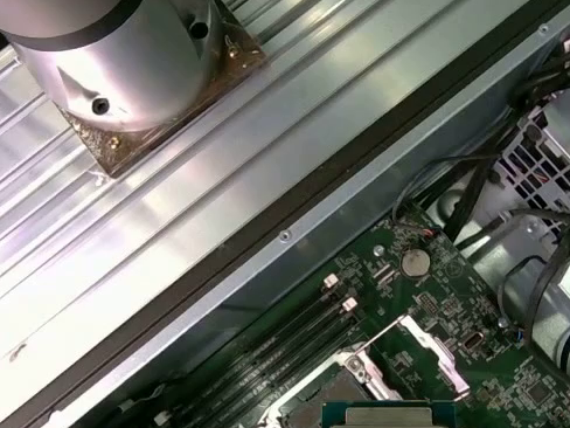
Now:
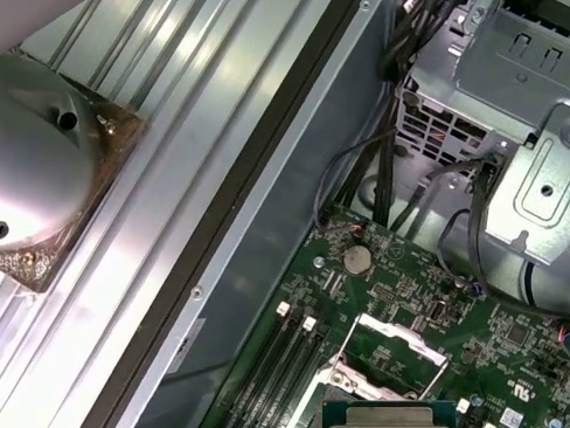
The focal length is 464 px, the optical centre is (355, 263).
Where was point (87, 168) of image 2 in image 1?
[197, 81]
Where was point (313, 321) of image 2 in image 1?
[354, 303]
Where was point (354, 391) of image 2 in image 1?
[365, 383]
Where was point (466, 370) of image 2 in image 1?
[477, 406]
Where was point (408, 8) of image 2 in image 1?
[567, 47]
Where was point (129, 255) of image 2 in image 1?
[201, 177]
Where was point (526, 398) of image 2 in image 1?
out of view
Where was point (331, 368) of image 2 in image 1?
[352, 354]
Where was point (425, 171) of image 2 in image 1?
[510, 205]
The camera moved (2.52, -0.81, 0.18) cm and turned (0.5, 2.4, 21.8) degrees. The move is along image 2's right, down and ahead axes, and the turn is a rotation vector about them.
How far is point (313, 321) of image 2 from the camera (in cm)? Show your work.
In image 1: (354, 303)
Lens distortion: small
Without the rotation = (354, 303) rotated by (-0.5, -2.4, -21.8) degrees = (351, 308)
Disparity in x = 351 − 313 = 38 px
Pixels from centre = 351 − 355 = -4 px
Depth = (focal length × move right − pixels from centre × move ahead) ÷ disparity = (464 × 2.52 − (-4) × 0.18) ÷ 38 = (1169.28 − (-0.72)) ÷ 38 = 1170 ÷ 38 = 30.8 cm
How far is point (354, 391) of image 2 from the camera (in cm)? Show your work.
In image 1: (365, 383)
Lens distortion: small
Without the rotation = (365, 383) rotated by (-0.5, -2.4, -21.8) degrees = (391, 378)
Disparity in x = 391 − 354 = 37 px
Pixels from centre = 391 − 355 = 36 px
Depth = (focal length × move right − pixels from centre × move ahead) ÷ disparity = (464 × 2.52 − 36 × 0.18) ÷ 37 = (1169.28 − 6.48) ÷ 37 = 1162.8 ÷ 37 = 31.4 cm
